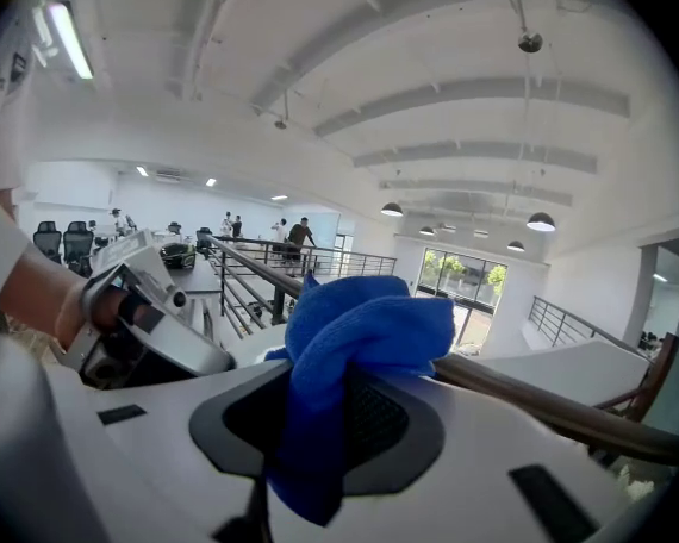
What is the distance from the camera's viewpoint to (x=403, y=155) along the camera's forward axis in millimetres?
3830

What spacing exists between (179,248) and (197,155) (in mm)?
2308

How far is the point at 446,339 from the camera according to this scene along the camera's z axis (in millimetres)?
95

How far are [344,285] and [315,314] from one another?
0.026 m

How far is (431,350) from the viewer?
9.5 cm

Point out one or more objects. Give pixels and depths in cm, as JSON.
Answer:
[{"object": "cloth", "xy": [352, 328], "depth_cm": 9.1}]

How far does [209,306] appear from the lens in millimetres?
2214

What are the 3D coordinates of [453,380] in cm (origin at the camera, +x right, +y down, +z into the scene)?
(28.1, 26.2, 36.4)

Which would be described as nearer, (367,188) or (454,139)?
(454,139)

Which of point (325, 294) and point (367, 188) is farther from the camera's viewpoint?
point (367, 188)

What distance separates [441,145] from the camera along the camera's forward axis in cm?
318.5

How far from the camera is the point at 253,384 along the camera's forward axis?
69mm

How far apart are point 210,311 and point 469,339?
26.761 feet

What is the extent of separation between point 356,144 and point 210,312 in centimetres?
473.5

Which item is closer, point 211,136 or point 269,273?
point 269,273

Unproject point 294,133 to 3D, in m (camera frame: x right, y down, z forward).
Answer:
(-0.954, -3.131, 3.423)

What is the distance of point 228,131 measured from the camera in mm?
2541

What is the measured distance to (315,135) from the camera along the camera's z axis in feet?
11.891
